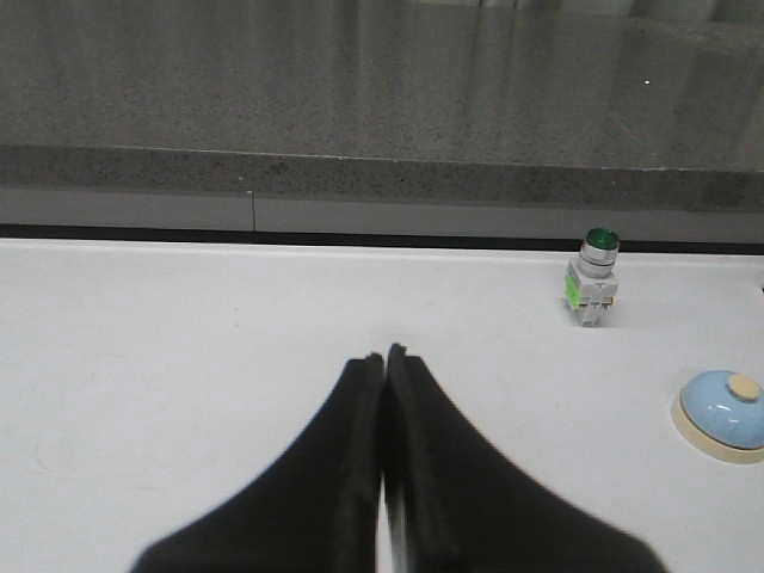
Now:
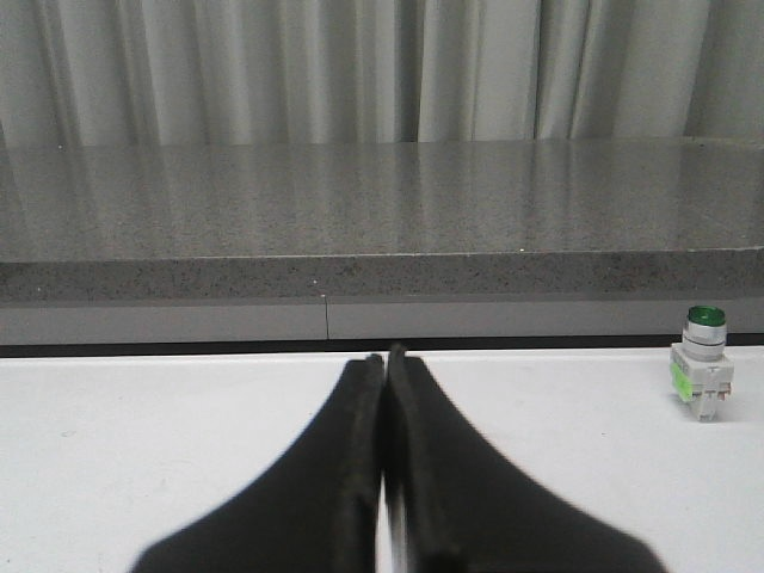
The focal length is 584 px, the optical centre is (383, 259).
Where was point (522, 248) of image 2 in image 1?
[448, 156]
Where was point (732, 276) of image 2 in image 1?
[635, 193]
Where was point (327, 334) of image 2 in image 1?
[253, 227]
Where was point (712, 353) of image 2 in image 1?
[601, 272]
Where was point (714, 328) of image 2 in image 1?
[606, 252]
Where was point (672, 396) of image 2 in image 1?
[563, 301]
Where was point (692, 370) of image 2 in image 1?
[583, 285]
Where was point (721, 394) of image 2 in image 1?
[604, 305]
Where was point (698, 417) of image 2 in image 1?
[582, 322]
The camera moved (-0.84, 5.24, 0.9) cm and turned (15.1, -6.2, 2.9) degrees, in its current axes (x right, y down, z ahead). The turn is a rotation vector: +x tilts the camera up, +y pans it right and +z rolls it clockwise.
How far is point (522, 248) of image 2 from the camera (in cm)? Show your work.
In image 1: (448, 156)
Lens distortion: small
Corrected for the turn = (448, 156) rotated by (-15.1, 6.2, -2.9) degrees = (511, 306)
Parallax in y = 306 − 248 = 58 px
Pixels from centre = 306 − 259 = 47 px
Depth = (focal length × move down − pixels from centre × move ahead) / parallax = (584 × 5.24 − 47 × 0.9) / 58 = (3060.16 − 42.3) / 58 = 3017.86 / 58 = 52.0 cm
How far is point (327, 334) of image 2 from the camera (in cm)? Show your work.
In image 1: (253, 227)
Lens distortion: small
Corrected for the turn = (253, 227) rotated by (-15.1, 6.2, -2.9) degrees = (319, 387)
Parallax in y = 387 − 334 = 53 px
Pixels from centre = 387 − 259 = 128 px
Depth = (focal length × move down − pixels from centre × move ahead) / parallax = (584 × 5.24 − 128 × 0.9) / 53 = (3060.16 − 115.2) / 53 = 2944.96 / 53 = 55.6 cm
